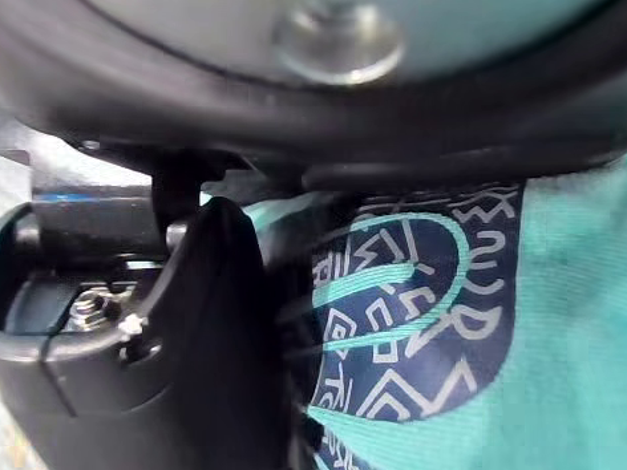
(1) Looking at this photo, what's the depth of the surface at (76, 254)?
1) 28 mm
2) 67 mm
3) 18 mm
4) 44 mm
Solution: 2) 67 mm
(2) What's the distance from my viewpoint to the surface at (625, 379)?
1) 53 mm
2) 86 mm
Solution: 1) 53 mm
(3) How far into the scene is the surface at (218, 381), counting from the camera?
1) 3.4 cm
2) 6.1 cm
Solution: 2) 6.1 cm
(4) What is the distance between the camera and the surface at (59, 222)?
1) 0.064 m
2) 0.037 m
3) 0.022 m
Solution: 1) 0.064 m
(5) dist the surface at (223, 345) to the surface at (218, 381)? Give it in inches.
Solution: 0.2 in.
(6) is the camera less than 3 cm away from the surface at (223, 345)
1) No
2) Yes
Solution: 1) No
